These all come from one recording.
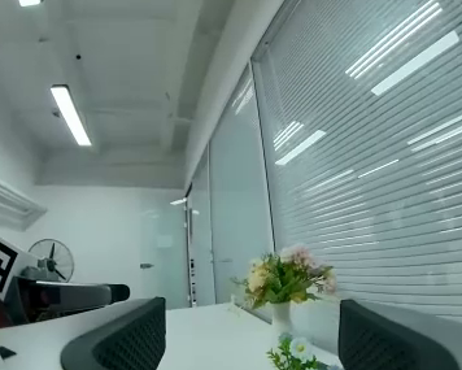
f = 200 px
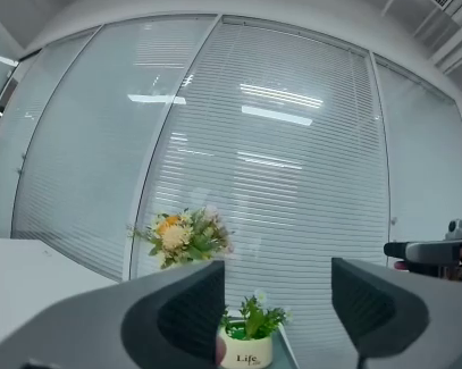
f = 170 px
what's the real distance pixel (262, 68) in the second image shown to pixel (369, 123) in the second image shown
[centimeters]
60.8
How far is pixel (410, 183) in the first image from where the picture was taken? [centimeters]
30.9
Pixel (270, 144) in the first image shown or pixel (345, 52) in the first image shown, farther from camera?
pixel (270, 144) in the first image shown
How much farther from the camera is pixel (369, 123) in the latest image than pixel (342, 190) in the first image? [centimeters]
13.1
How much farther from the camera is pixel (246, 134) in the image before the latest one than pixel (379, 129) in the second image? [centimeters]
55.6
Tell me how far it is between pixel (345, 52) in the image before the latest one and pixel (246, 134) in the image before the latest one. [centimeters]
73.0
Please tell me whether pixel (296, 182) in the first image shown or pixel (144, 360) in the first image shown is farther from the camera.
pixel (296, 182) in the first image shown
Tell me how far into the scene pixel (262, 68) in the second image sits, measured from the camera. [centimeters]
74.8
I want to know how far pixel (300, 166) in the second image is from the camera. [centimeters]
62.2
